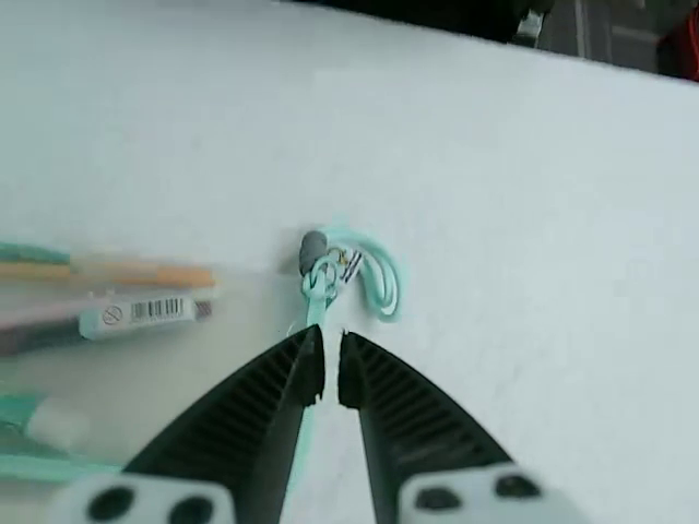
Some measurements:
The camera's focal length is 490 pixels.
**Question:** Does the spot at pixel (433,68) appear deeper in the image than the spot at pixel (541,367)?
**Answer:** Yes

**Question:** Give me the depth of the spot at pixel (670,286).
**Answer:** About 33.4 cm

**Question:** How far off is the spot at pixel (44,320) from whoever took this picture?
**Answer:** About 28.3 cm

